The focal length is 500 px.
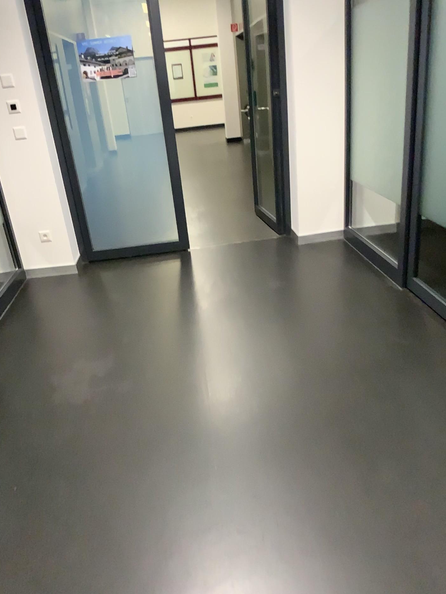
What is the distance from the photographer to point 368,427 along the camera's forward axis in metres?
2.11

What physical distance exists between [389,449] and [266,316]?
1292 mm

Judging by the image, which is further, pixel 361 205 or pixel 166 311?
pixel 361 205

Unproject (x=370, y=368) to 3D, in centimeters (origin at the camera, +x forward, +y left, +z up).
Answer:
(250, -73, -36)

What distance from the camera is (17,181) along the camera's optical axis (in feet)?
12.7

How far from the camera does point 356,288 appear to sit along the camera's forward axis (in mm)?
3406

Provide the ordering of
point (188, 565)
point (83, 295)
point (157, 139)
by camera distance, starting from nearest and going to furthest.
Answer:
point (188, 565) → point (83, 295) → point (157, 139)

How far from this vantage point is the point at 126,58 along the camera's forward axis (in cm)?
387

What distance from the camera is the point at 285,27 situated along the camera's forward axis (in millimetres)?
3786

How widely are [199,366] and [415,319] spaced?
4.29 feet

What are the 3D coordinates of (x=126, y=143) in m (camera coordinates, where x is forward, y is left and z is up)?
(4.11, 0.79, 1.26)

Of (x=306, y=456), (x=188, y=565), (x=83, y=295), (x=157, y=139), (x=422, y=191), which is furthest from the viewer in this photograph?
(x=157, y=139)

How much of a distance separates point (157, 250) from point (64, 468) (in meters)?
2.63

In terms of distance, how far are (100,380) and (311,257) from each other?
206cm

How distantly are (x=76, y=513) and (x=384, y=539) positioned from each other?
42.0 inches

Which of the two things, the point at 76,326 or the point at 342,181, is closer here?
the point at 76,326

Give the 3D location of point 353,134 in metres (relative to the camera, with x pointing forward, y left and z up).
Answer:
(4.08, -1.07, 1.32)

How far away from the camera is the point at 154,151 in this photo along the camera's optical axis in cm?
417

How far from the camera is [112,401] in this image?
2457 millimetres

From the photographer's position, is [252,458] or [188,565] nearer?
[188,565]

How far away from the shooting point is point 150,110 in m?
4.06

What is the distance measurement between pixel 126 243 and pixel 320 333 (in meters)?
2.22

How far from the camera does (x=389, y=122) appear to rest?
150 inches
